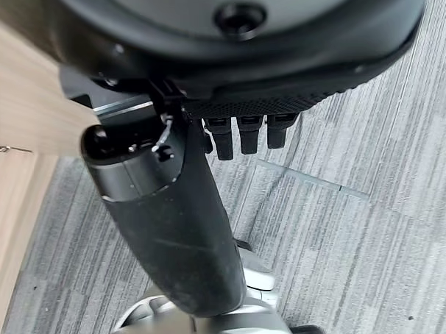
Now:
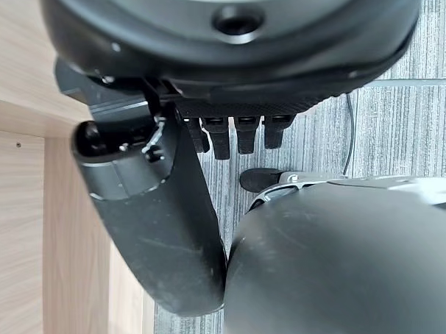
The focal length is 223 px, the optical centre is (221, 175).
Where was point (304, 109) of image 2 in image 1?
on the gripper
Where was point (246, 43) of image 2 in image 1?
moved
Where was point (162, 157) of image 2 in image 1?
moved
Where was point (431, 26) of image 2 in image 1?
[325, 134]
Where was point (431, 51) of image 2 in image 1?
[318, 154]
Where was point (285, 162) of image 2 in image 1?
hidden
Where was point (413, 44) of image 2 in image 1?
[307, 144]
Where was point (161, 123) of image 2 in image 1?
moved
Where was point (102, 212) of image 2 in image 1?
on the gripper
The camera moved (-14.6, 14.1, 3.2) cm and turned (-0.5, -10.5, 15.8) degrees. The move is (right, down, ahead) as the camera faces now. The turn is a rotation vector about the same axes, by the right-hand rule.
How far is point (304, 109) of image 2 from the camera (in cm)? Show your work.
Same point in image 1: it moves with the camera, so can't triangulate
Depth by eye ≈ 8.4 cm
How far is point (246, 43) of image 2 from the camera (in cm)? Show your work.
Same point in image 1: it moved, so can't triangulate
Depth by eye ≈ 4.5 cm
